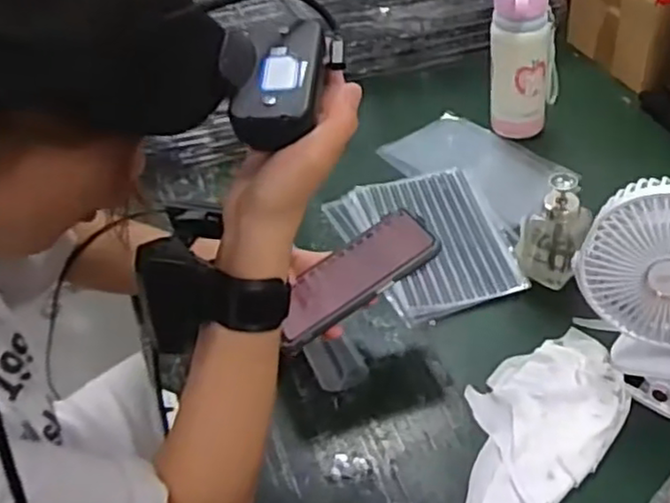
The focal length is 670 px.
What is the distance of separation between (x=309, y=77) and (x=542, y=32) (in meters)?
0.494

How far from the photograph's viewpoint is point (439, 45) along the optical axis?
1083 mm

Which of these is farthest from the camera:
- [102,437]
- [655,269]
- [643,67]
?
[643,67]

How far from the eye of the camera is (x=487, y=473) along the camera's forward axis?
52.5 cm

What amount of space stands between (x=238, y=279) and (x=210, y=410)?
8.3 centimetres

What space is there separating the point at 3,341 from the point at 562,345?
0.471 m

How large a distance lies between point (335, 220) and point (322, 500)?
34.6cm

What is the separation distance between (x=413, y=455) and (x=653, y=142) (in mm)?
588

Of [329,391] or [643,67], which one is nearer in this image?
[329,391]

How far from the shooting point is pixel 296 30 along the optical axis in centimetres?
45.2

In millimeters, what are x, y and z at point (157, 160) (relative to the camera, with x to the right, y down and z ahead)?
(-191, -103, 850)

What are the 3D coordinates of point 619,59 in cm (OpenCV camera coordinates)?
(43.2, -29.3, 96.0)

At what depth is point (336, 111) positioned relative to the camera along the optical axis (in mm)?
413

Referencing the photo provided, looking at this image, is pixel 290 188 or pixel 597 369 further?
pixel 597 369

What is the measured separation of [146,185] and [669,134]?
26.53 inches

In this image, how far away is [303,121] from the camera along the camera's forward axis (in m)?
0.408

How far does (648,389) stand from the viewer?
1.798 ft

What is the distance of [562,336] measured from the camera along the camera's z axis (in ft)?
2.034

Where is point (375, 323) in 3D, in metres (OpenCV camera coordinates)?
(0.044, 0.071, 0.666)

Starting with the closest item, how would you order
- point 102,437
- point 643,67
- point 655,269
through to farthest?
point 655,269 → point 102,437 → point 643,67

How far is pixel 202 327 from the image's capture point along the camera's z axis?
1.521ft

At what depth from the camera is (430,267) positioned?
0.704m

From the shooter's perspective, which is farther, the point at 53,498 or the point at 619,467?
the point at 619,467
